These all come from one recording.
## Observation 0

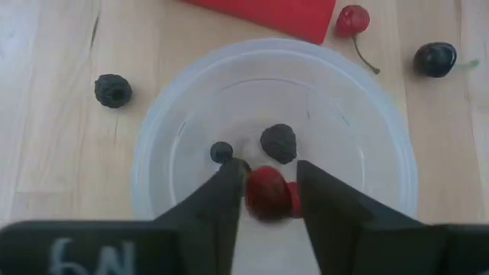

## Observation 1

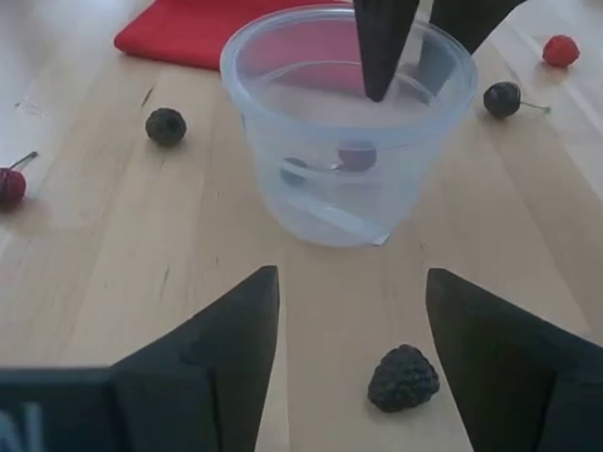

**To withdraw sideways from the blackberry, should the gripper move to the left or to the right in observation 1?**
left

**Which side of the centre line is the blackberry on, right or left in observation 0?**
left

